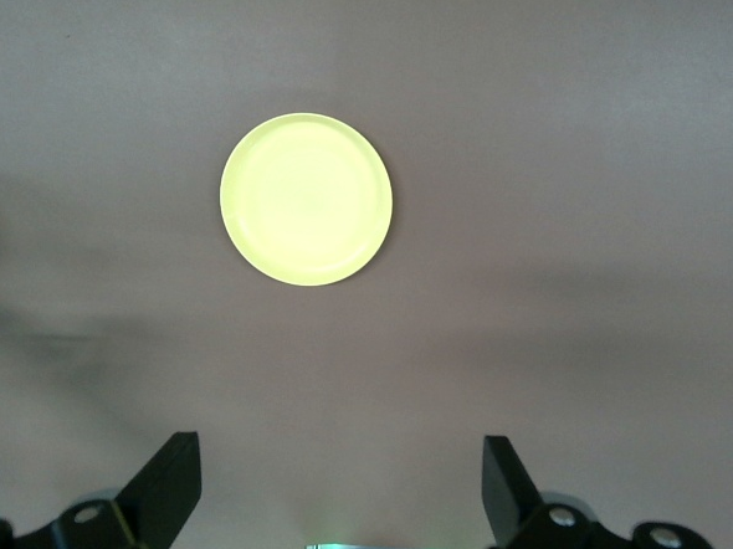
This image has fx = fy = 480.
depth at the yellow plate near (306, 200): 0.532m.
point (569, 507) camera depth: 0.105m.
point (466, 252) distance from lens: 0.543m.
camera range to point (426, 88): 0.504m.
